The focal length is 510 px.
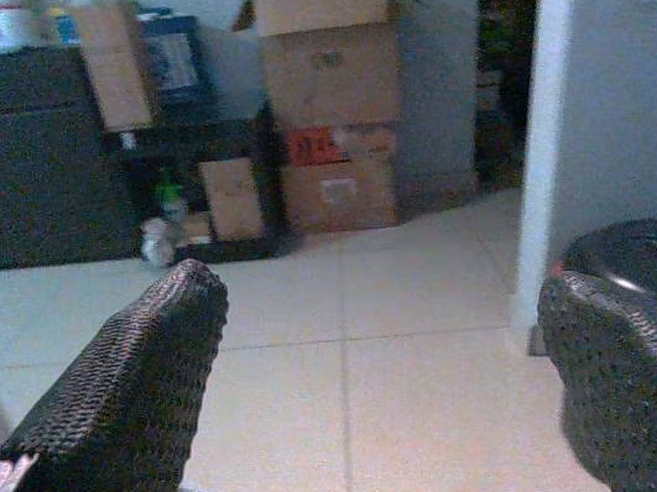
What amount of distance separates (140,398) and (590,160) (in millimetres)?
1157

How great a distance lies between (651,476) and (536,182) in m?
1.160

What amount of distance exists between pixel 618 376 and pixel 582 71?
107.2 centimetres

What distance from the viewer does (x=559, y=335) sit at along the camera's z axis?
0.089 meters

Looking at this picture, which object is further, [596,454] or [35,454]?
[596,454]

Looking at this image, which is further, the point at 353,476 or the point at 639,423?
the point at 353,476

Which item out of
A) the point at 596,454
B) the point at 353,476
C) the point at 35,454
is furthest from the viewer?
the point at 353,476

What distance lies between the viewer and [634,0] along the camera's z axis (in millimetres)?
919

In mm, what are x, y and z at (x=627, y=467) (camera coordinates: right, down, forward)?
(44, 33, 72)

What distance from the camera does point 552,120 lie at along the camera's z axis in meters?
1.029

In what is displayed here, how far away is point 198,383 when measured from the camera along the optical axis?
86 millimetres

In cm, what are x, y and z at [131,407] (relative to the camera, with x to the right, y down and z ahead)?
(-2.5, 2.0, 6.4)

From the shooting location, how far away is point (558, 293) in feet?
0.297

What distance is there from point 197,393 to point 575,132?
3.638 ft

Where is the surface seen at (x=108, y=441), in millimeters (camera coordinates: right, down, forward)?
(-26, 23, 60)

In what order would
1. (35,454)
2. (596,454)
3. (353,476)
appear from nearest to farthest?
1. (35,454)
2. (596,454)
3. (353,476)

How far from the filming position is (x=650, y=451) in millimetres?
67

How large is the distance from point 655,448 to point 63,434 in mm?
75

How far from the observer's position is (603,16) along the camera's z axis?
3.059 ft

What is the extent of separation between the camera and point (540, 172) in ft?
3.633

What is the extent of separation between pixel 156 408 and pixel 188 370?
11mm

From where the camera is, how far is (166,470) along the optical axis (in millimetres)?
72
